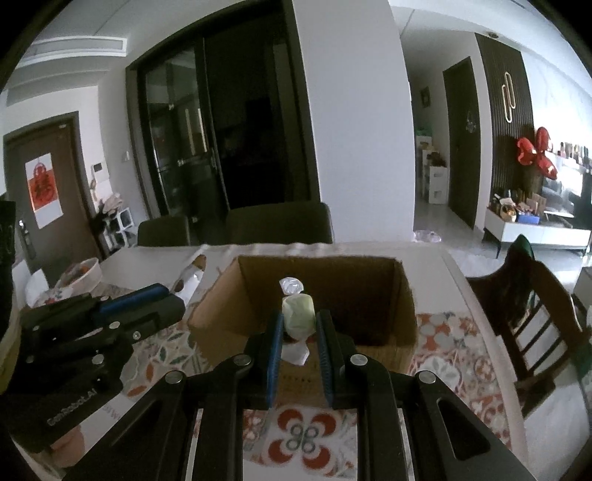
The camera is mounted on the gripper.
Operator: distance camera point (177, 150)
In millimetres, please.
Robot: Maybe 1513 millimetres.
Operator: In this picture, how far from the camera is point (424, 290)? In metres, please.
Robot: About 0.42 metres from the camera.
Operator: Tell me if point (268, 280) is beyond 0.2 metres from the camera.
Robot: Yes.
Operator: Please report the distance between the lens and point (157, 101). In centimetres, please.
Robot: Approximately 130 centimetres.
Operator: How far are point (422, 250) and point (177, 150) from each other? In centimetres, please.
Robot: About 183 centimetres apart.
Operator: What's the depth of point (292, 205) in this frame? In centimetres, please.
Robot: It's roughly 71 centimetres from the lens.
